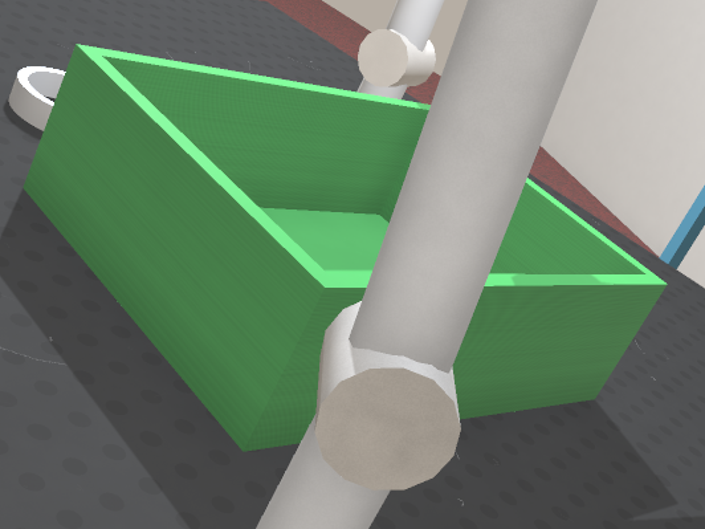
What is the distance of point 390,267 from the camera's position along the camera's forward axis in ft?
1.455

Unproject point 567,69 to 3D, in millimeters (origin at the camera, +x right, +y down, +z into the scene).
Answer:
(77, -69, 411)

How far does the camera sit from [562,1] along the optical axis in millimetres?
392

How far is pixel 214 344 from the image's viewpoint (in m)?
0.717

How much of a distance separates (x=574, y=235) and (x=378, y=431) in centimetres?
57.3

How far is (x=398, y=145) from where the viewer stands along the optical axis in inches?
43.11

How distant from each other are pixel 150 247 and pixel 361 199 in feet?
1.241

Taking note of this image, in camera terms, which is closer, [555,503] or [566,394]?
[555,503]

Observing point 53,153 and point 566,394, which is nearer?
point 53,153

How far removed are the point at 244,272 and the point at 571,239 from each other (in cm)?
38.7

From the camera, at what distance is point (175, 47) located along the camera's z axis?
1332mm

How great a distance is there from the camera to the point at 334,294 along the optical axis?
66.2cm

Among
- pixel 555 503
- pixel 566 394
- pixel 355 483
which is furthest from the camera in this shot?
pixel 566 394

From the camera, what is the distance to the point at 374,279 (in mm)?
454

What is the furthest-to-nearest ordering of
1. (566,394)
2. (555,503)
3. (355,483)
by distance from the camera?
(566,394) > (555,503) > (355,483)

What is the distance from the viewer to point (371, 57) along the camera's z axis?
1.208 metres

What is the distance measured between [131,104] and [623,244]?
822 millimetres

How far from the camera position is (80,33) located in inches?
48.28

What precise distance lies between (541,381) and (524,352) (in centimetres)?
5.8

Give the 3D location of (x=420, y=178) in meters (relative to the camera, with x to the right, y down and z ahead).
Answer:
(0.025, -0.032, 0.429)

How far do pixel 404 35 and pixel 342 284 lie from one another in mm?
589

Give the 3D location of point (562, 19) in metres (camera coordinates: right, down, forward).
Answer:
(0.072, -0.084, 0.396)
